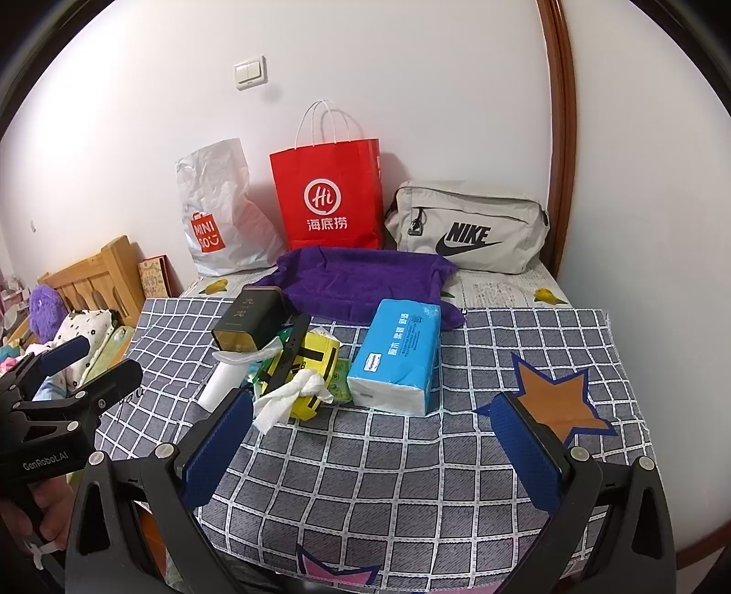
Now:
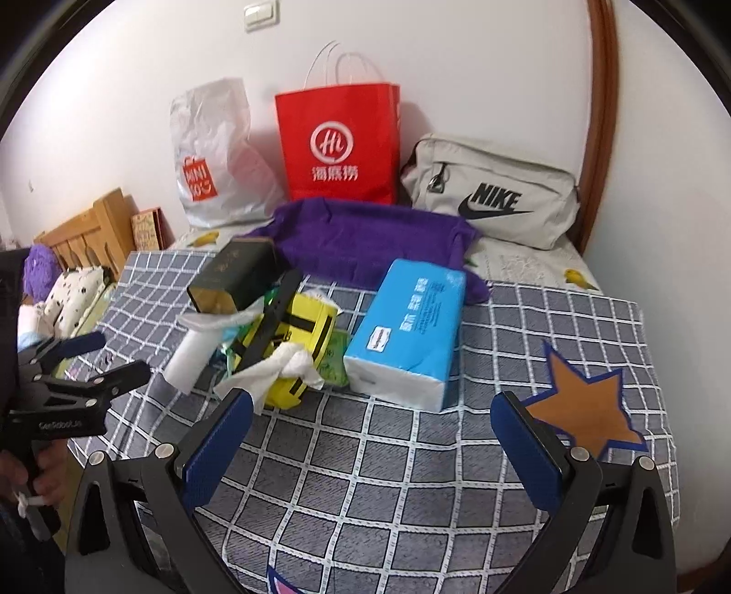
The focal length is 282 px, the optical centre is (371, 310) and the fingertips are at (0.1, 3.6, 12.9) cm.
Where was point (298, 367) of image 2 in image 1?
[313, 387]
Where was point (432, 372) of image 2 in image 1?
[414, 383]
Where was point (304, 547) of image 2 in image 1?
[325, 524]
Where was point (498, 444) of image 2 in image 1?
[473, 436]
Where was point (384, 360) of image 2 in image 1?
[377, 377]
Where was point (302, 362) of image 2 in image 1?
[316, 383]
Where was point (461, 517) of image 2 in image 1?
[446, 492]
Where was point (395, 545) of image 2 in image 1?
[397, 515]
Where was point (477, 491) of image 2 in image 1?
[457, 472]
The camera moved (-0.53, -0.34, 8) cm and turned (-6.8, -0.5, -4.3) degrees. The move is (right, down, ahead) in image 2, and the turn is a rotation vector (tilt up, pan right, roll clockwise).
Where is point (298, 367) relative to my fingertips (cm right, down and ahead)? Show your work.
Match in image 1: (313, 387)
Lens distortion: small
Corrected for the turn = (313, 387) rotated by (6.8, 0.5, 4.3) degrees = (313, 348)
Disparity in y = 348 − 367 = -19 px
Pixels from centre = 348 − 310 = 38 px
Depth = (focal length × move down − pixels from centre × move ahead) ÷ disparity = (282 × (-0.34) − 38 × 8) ÷ (-19) = (-95.88 − 304) ÷ (-19) = -399.88 ÷ (-19) = 21.0 cm
Right of the camera ≈ -5.7 cm
Down from the camera ≈ 4.4 cm
From the fingertips = (right, down, depth) − fingertips = (-5.7, 4.4, 21.0) − (0.1, 3.6, 12.9) = (-5.8, 0.8, 8.1) cm
Would closing now pinch that exact spot? no
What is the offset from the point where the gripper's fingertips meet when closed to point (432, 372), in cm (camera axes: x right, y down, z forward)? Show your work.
Match in image 1: (414, 383)
Lens distortion: small
Corrected for the turn = (414, 383) rotated by (6.8, 0.5, 4.3) degrees = (411, 351)
Disparity in x = 411 − 432 = -21 px
Pixels from centre = 411 − 371 = 40 px
Depth = (focal length × move right − pixels from centre × move ahead) ÷ disparity = (282 × (-0.53) − 40 × 8) ÷ (-21) = (-149.46 − 320) ÷ (-21) = -469.46 ÷ (-21) = 22.4 cm
Right of the camera ≈ 5.0 cm
Down from the camera ≈ 5.0 cm
From the fingertips = (right, down, depth) − fingertips = (5.0, 5.0, 22.4) − (0.1, 3.6, 12.9) = (4.9, 1.4, 9.5) cm
Would closing now pinch that exact spot? no
